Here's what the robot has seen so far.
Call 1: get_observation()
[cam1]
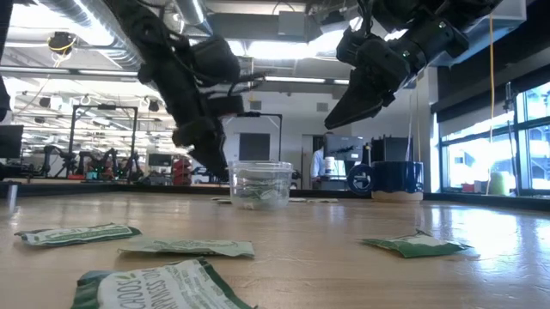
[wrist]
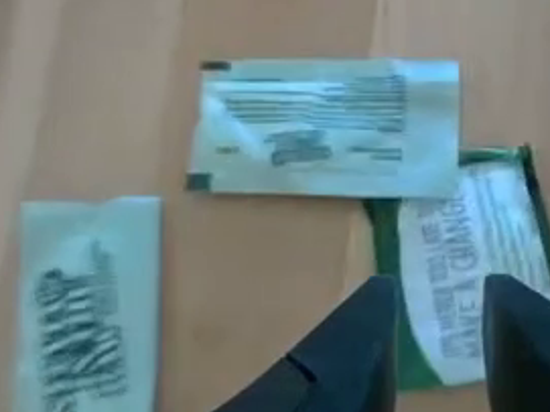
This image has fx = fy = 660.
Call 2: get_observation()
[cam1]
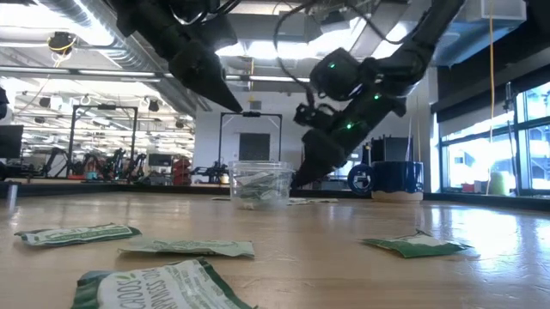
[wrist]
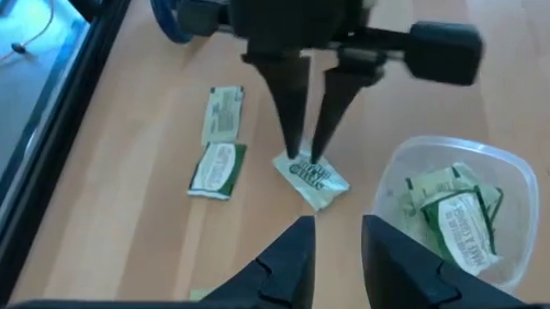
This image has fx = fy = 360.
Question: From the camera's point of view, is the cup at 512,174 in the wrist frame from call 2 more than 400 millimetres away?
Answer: No.

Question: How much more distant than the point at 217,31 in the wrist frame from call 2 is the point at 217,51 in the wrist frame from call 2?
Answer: 151 millimetres behind.

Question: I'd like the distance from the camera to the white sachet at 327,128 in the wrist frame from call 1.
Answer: Somewhere near 148 millimetres.

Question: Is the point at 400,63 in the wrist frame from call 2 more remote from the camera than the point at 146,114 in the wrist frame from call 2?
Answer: No.

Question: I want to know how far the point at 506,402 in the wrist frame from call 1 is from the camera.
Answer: The depth is 89 millimetres.

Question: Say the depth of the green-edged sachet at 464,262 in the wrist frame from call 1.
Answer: Maybe 136 millimetres.

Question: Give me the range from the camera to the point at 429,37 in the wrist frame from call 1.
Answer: Approximately 149 millimetres.

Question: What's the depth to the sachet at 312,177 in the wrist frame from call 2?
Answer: Depth: 278 millimetres.

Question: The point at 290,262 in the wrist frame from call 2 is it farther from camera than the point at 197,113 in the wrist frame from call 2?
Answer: No.

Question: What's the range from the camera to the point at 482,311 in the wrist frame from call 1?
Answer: 133 millimetres or so.

